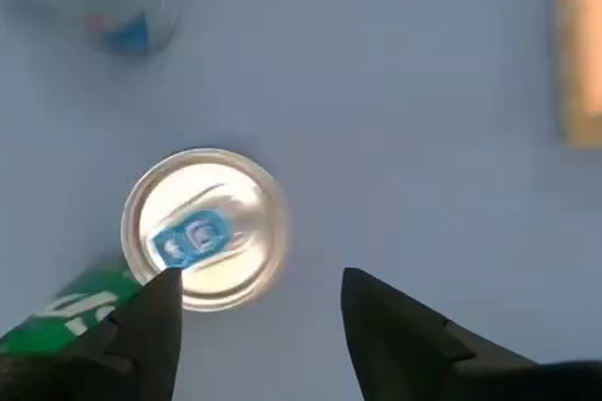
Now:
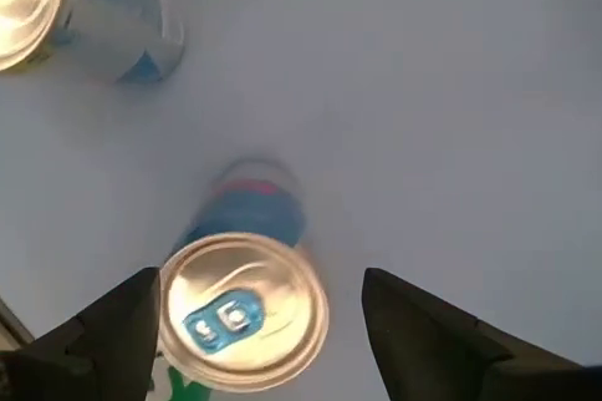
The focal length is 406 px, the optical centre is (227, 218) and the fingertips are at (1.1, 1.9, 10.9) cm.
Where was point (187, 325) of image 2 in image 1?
[156, 243]
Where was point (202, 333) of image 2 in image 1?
[169, 251]
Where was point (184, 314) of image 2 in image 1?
[155, 231]
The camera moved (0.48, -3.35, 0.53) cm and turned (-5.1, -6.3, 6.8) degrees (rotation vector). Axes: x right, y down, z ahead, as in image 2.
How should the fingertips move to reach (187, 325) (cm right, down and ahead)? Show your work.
In image 1: (156, 243)
Lens distortion: small
Corrected for the turn = (156, 243) rotated by (5.1, 6.3, -6.8) degrees = (203, 212)
Disparity in y = 212 − 325 = -113 px
Pixels from centre = 212 − 218 = -6 px
Depth = (focal length × move down − pixels from centre × move ahead) / disparity = (406 × (-3.35) − (-6) × 0.53) / (-113) = (-1360.1 − (-3.18)) / (-113) = -1356.92 / (-113) = 12.0 cm
Right of the camera = (x − centre x) × depth / focal length = (187 − 227) × 12.0 / 406 = -1.2 cm
Down from the camera = (y − centre y) × depth / focal length = (325 − 218) × 12.0 / 406 = 3.2 cm
Offset = (right, down, depth) − fingertips = (-1.2, 3.2, 12.0) − (1.1, 1.9, 10.9) = (-2.3, 1.3, 1.1) cm
If I closed now, would that point be between the fingertips? maybe
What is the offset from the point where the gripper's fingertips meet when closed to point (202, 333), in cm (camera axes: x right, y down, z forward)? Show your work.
In image 1: (169, 251)
Lens distortion: small
Corrected for the turn = (169, 251) rotated by (5.1, 6.3, -6.8) degrees = (216, 219)
Disparity in y = 219 − 333 = -114 px
Pixels from centre = 219 − 218 = 1 px
Depth = (focal length × move down − pixels from centre × move ahead) / disparity = (406 × (-3.35) − 1 × 0.53) / (-114) = (-1360.1 − 0.53) / (-114) = -1360.63 / (-114) = 11.9 cm
Right of the camera = (x − centre x) × depth / focal length = (202 − 227) × 11.9 / 406 = -0.7 cm
Down from the camera = (y − centre y) × depth / focal length = (333 − 218) × 11.9 / 406 = 3.4 cm
Offset = (right, down, depth) − fingertips = (-0.7, 3.4, 11.9) − (1.1, 1.9, 10.9) = (-1.8, 1.5, 1.0) cm
If I closed now, would that point be between the fingertips? maybe
